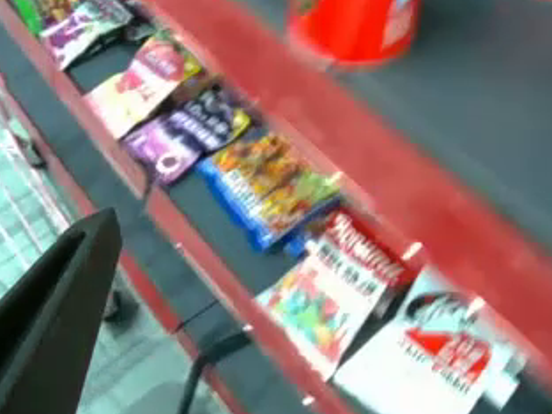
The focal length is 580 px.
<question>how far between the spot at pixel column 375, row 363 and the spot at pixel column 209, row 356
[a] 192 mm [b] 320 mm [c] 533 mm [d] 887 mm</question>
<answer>c</answer>
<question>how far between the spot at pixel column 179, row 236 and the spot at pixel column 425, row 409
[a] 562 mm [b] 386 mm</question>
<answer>b</answer>
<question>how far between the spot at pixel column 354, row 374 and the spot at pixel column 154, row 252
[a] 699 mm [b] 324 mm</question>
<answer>a</answer>
